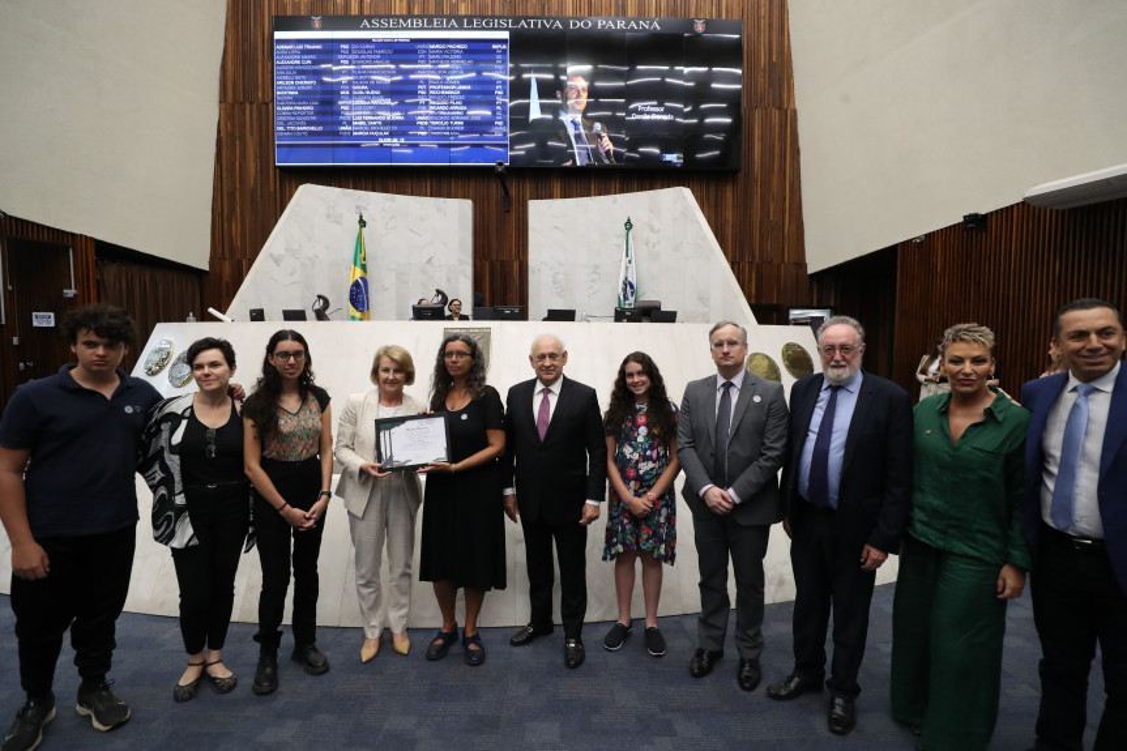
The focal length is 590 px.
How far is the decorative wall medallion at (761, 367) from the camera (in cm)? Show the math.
Endpoints: (746, 359), (781, 373)
Physical span ≈ 33.7 cm
Span in the image = √((781 - 746)² + (373 - 359)²) = 38 px
Distance from the camera = focal length · physical span / span in the image = 590 · 33.7 / 38 = 523.2 cm
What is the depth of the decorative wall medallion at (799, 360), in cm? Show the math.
Endpoints: (797, 343), (797, 379)
Physical span ≈ 34.6 cm
Span in the image = 379 - 343 = 36 px
Distance from the camera = focal length · physical span / span in the image = 590 · 34.6 / 36 = 567.1 cm
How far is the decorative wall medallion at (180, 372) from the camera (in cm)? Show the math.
Endpoints: (181, 352), (181, 388)
Physical span ≈ 31.7 cm
Span in the image = 388 - 352 = 36 px
Distance from the camera = focal length · physical span / span in the image = 590 · 31.7 / 36 = 519.5 cm
